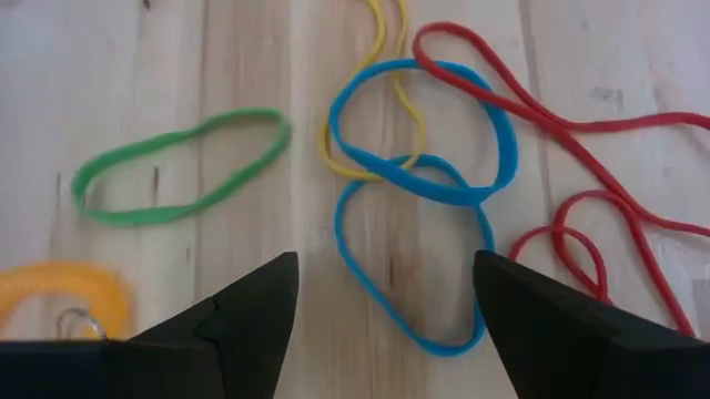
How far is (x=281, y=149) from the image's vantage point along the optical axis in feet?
0.424

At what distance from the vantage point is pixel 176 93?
135mm

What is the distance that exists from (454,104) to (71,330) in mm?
154

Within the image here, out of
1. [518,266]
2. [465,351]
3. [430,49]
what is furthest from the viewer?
[430,49]

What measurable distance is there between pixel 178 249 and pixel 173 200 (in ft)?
0.059

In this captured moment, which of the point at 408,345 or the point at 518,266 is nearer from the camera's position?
the point at 518,266

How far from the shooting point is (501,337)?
3.56 inches

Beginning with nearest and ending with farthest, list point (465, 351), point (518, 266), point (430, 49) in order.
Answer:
point (518, 266) < point (465, 351) < point (430, 49)

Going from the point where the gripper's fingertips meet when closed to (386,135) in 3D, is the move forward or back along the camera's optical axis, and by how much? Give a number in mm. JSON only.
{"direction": "forward", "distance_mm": 19}

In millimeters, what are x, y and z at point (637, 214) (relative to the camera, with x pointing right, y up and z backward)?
(95, -4, -120)

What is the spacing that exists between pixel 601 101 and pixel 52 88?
20.6cm

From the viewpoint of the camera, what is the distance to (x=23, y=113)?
136 millimetres

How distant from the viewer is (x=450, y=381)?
11.4 centimetres

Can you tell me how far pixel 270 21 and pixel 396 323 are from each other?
0.121 meters

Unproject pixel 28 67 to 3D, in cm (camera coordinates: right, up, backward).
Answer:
(-12.8, 5.3, -13.9)

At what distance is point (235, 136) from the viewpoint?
0.131m

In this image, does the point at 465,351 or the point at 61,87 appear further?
the point at 61,87

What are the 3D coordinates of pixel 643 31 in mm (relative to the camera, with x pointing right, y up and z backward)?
(107, 64, -132)

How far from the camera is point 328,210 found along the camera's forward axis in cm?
12.5

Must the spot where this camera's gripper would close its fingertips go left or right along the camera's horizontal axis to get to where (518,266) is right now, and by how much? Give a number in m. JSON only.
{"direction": "right", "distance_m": 0.032}

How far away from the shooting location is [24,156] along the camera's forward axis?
0.133 metres

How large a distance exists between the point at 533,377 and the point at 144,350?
0.249ft

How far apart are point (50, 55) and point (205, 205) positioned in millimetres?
90

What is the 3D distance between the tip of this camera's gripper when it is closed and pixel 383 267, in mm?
12

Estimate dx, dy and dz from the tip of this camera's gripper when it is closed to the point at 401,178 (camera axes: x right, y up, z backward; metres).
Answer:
(0.004, 0.027, -0.003)

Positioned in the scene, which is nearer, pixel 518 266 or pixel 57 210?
pixel 518 266

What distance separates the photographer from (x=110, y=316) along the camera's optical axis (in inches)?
4.72
